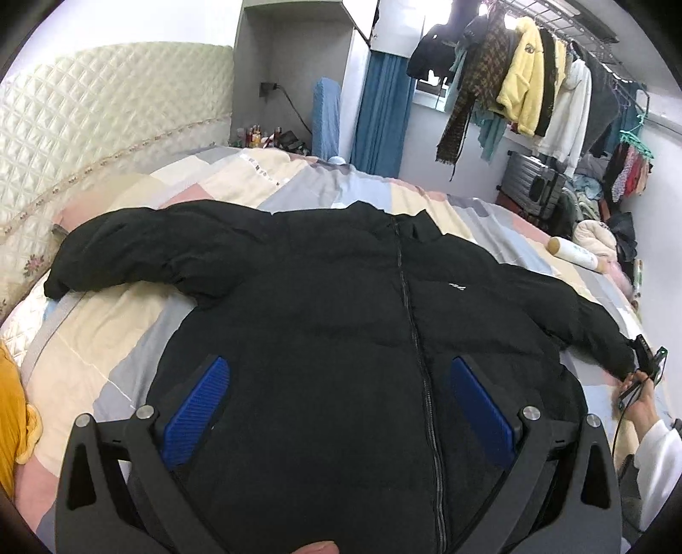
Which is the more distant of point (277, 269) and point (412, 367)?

Point (277, 269)

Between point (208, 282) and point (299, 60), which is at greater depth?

Point (299, 60)

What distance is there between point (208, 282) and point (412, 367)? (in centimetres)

26cm

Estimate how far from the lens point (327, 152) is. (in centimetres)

109cm

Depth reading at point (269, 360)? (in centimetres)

25cm

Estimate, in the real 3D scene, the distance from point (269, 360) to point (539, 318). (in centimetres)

43cm

